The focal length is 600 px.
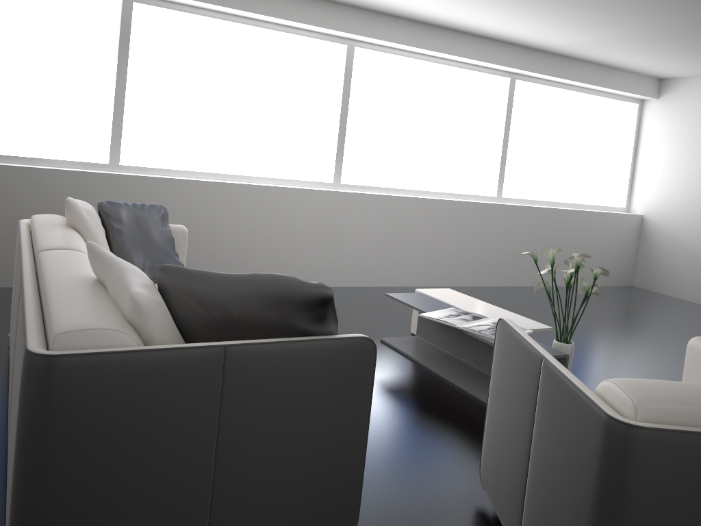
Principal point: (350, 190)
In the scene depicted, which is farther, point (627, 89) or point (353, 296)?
point (627, 89)

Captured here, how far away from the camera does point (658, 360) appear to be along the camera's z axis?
13.7 feet

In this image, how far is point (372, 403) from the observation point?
115 inches

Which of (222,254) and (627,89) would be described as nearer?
(222,254)

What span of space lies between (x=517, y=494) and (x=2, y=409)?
2.03 m

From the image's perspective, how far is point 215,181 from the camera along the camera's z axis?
4.90m

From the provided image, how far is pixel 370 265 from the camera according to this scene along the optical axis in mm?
5626

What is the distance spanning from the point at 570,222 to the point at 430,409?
14.4ft

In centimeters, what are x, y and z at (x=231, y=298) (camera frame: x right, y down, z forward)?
(-33, 31, 170)

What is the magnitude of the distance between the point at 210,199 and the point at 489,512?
341cm

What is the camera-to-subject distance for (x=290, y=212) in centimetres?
522

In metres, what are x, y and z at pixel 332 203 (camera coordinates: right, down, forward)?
(-0.16, 0.11, 5.39)

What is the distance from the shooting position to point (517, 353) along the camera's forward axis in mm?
1927

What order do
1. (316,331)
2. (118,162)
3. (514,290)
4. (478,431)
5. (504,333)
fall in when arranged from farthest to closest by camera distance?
(514,290), (118,162), (478,431), (504,333), (316,331)

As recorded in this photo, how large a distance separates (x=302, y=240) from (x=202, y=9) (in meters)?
2.11

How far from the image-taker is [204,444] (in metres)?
1.52

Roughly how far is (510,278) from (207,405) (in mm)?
5319

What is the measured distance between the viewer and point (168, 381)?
146 cm

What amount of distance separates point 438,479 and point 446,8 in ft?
12.6

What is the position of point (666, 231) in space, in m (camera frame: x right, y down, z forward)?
(3.65, 0.48, 6.97)

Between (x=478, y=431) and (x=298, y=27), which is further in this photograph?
(x=298, y=27)

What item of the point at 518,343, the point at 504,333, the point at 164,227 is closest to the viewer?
the point at 518,343

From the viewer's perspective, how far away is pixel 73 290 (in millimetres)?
1722
